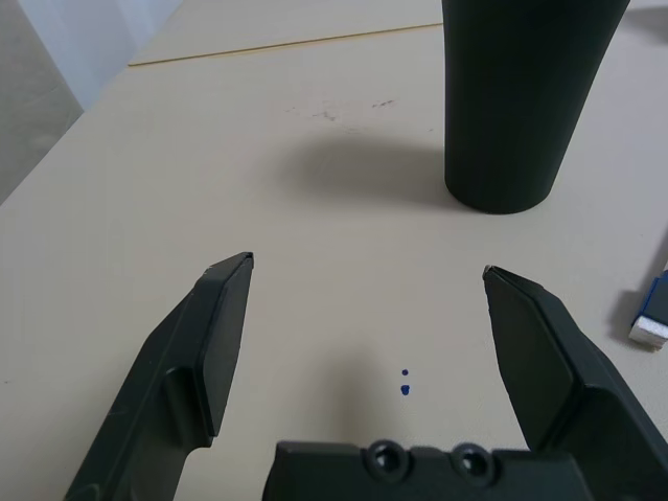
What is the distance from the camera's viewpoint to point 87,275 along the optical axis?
0.28 m

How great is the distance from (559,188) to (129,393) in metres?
0.27

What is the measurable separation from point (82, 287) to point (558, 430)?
0.28 m

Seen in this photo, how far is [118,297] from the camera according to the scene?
0.839ft

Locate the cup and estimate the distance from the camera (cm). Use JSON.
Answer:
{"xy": [523, 93], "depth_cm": 19.4}

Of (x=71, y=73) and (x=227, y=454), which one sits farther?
(x=71, y=73)

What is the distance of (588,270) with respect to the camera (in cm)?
21.4

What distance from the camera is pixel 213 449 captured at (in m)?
0.18

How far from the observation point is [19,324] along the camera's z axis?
0.829 ft

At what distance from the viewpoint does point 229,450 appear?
17.6cm

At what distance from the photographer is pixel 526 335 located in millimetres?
100

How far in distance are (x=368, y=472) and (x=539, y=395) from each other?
55 millimetres

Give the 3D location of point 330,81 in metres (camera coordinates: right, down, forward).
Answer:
(-0.003, -0.181, 0.441)

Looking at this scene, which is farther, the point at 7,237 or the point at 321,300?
the point at 7,237

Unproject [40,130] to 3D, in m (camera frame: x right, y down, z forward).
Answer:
(-0.563, -0.230, 0.783)

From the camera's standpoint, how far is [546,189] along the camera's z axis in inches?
9.72

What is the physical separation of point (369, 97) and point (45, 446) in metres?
0.36

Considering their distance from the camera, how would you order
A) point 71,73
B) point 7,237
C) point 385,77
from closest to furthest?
1. point 7,237
2. point 385,77
3. point 71,73
